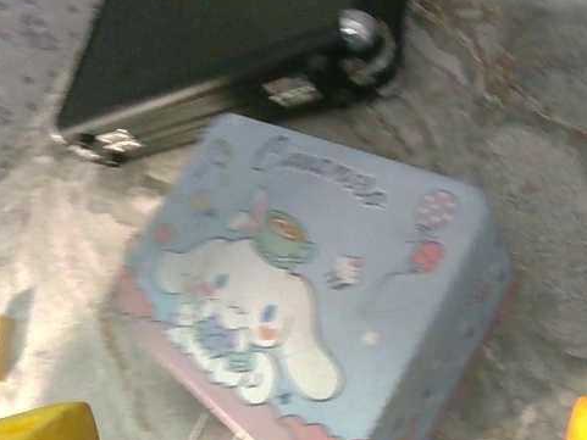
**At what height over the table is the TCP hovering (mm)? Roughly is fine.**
roughly 149mm

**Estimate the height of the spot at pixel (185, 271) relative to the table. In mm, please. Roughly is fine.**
roughly 74mm

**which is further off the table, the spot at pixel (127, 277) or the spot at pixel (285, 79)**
the spot at pixel (127, 277)

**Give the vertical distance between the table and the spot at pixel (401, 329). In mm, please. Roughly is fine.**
roughly 75mm

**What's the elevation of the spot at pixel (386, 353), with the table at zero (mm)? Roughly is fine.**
roughly 74mm

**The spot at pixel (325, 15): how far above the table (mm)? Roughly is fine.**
roughly 66mm

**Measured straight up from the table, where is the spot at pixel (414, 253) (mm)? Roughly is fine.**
roughly 75mm

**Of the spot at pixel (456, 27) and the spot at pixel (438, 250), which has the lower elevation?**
the spot at pixel (456, 27)

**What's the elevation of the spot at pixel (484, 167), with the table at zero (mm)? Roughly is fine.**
roughly 0mm

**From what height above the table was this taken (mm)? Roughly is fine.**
roughly 237mm

